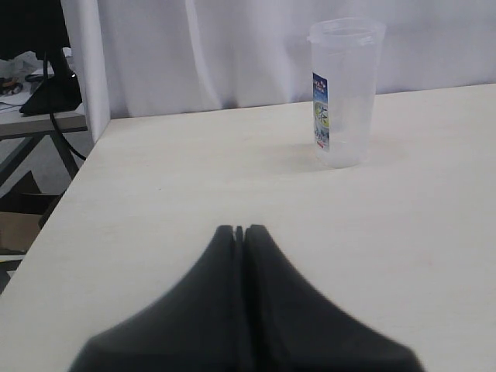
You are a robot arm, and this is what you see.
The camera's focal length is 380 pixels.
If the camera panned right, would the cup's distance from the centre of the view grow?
No
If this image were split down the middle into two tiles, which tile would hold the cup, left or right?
Right
